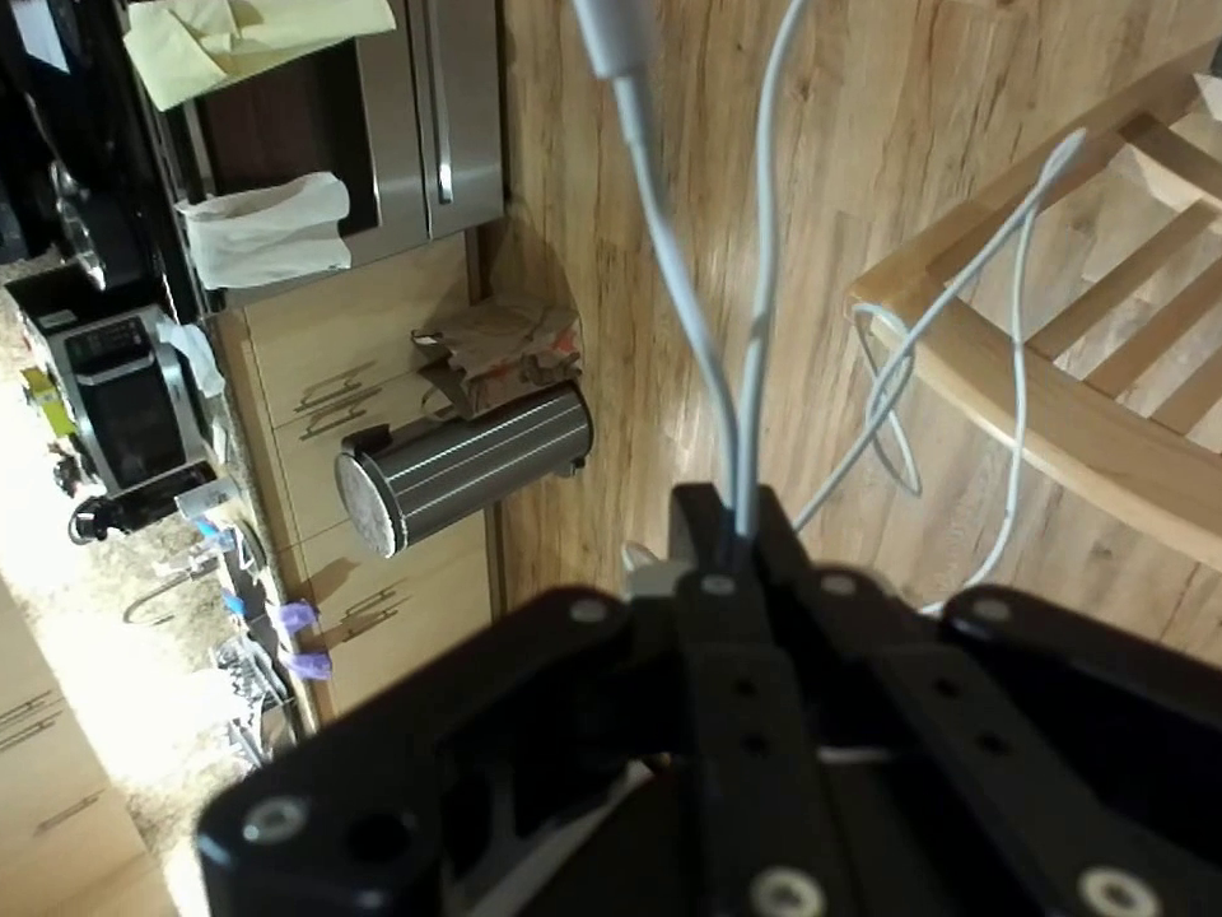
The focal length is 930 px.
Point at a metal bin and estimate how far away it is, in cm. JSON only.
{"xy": [469, 465], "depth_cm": 242.9}
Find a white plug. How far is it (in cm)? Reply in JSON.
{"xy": [614, 38], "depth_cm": 14.1}
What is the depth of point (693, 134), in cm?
191.7
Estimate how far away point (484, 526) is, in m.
3.19
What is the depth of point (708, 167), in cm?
191.8
